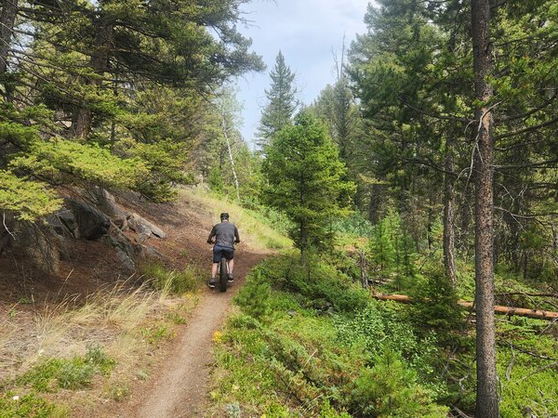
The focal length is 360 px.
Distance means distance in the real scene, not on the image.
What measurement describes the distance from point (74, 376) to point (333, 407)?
3.83m

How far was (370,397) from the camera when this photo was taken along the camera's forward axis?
5.37m

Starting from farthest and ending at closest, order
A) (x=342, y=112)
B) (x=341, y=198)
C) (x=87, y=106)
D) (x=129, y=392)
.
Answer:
(x=342, y=112), (x=341, y=198), (x=87, y=106), (x=129, y=392)

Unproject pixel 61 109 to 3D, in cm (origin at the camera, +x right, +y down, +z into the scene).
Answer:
(-569, -262, 892)

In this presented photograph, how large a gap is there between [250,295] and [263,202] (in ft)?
16.9

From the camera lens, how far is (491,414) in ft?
21.4

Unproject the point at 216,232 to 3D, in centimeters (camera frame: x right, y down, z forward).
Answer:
(-189, 71, 1054)

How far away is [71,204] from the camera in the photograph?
1007 centimetres

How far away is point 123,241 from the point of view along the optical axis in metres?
11.0

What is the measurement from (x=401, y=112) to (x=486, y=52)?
182cm

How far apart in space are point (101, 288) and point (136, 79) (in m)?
7.55

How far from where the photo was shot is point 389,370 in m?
5.30

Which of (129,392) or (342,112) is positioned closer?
(129,392)

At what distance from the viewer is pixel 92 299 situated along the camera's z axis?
24.8ft

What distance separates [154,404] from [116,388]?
0.61 m

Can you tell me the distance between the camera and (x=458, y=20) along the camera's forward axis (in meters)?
9.79

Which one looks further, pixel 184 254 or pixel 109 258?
pixel 184 254

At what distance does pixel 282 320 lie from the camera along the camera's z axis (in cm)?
862

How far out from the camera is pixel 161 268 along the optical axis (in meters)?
10.5

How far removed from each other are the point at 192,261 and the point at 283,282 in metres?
3.62

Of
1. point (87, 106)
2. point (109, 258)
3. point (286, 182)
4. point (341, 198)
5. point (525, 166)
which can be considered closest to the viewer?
point (525, 166)

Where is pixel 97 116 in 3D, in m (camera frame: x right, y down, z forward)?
(-4.60, -2.34, 8.69)

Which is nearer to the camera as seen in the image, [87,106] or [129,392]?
[129,392]
